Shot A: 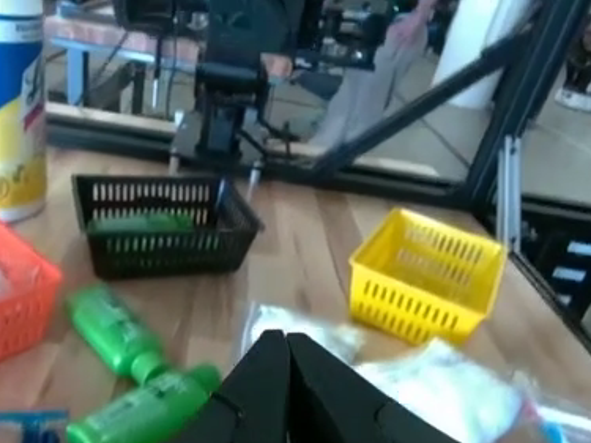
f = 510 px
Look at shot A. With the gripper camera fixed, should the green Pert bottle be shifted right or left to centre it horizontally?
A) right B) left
A
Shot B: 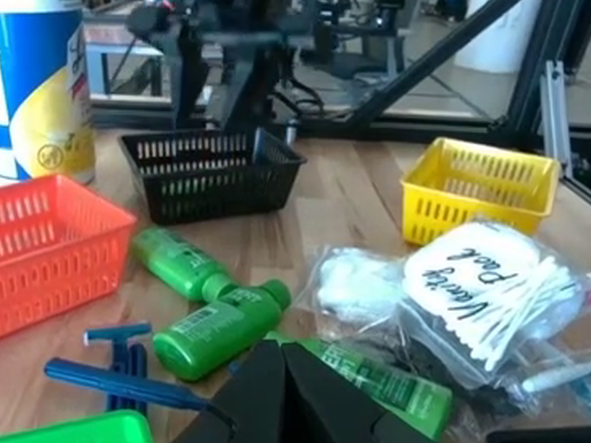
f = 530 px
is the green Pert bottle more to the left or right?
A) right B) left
A
